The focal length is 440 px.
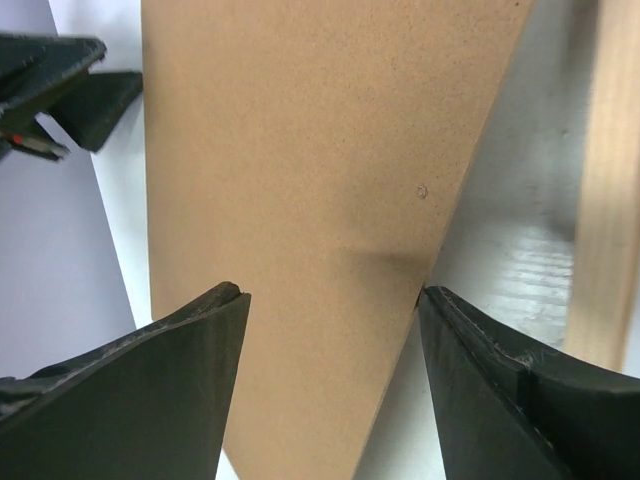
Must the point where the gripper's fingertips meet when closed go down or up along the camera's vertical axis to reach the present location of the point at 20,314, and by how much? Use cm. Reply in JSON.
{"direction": "down", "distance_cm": 6.3}

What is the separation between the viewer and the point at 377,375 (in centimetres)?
19.4

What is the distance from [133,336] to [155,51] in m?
0.265

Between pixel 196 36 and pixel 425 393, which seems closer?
pixel 425 393

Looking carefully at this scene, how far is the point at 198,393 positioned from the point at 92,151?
321 millimetres

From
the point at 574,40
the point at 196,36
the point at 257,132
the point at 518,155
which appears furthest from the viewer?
the point at 196,36

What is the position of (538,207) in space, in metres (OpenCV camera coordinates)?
(0.085, -0.013, 0.164)

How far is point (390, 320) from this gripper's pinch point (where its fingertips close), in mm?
42

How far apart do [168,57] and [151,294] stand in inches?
8.66

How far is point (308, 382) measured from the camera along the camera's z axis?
236 mm

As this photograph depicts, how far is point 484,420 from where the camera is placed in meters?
0.084

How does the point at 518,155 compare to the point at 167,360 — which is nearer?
the point at 167,360

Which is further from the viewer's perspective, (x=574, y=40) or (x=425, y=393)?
(x=425, y=393)

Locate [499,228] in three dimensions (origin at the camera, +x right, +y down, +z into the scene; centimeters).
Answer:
(7.4, -0.5, 17.7)

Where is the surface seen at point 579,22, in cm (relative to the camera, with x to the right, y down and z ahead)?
(8.5, -7.2, 13.8)

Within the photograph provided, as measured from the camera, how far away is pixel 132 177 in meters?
0.419

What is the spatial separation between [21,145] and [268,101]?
0.213m

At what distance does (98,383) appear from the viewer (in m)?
0.067

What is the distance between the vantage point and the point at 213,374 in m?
0.116

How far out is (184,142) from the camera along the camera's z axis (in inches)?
11.45

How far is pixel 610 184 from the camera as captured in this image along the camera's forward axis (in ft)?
0.461

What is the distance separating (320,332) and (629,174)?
14.6 centimetres

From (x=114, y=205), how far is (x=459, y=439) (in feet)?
1.502

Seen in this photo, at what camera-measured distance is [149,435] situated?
0.078 m

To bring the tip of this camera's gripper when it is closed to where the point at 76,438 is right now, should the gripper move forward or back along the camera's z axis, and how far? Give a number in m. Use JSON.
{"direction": "back", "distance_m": 0.092}

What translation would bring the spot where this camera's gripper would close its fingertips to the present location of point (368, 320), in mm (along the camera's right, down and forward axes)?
(18, 17, 40)

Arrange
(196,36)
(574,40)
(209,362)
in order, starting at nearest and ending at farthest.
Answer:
(209,362) < (574,40) < (196,36)
